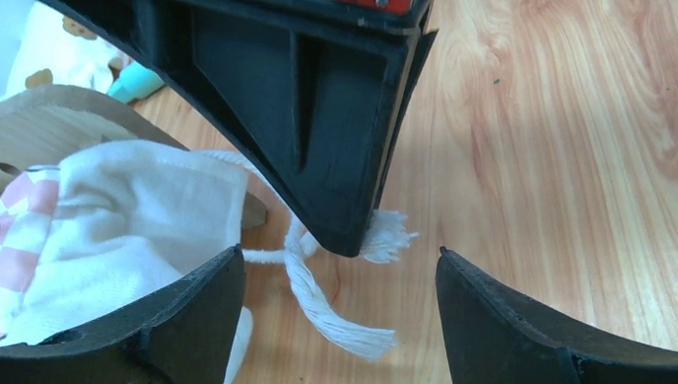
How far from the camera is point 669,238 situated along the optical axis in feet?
0.61

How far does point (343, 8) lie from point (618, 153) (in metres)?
0.20

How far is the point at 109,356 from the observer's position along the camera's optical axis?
61 mm

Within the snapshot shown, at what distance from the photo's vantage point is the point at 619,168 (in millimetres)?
210

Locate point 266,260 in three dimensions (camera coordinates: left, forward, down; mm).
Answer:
(47, 278, 45)

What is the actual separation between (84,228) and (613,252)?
23.6 cm

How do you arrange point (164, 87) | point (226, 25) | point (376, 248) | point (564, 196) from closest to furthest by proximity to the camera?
point (226, 25)
point (376, 248)
point (564, 196)
point (164, 87)

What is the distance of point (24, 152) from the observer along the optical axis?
21.8 cm

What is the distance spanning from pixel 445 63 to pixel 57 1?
236mm

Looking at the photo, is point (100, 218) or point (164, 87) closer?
point (100, 218)

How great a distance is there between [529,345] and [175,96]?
0.41m

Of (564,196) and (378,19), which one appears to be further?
(564,196)

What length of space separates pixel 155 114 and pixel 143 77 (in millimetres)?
36

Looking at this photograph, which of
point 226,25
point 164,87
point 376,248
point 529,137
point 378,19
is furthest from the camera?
point 164,87

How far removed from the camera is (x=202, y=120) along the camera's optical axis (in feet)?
1.24

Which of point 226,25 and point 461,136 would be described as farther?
point 461,136

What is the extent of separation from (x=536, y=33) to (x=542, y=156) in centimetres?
8.9

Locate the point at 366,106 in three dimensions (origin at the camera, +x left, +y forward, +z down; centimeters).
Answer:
(-0.7, 10.5, -2.1)

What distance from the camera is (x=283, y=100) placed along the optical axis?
112 mm

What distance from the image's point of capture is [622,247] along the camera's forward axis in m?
0.19

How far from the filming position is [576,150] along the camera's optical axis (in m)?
0.22

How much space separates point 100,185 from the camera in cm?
19.1

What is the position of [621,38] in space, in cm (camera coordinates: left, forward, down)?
(-16.0, 23.9, -8.7)
